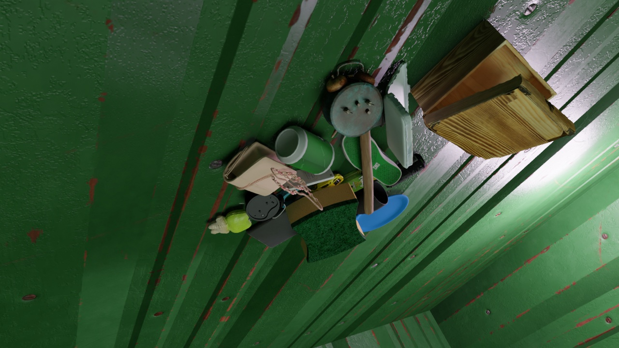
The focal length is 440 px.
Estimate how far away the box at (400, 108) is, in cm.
102.7
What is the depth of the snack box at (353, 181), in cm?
131.3
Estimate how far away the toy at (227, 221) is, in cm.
120.0
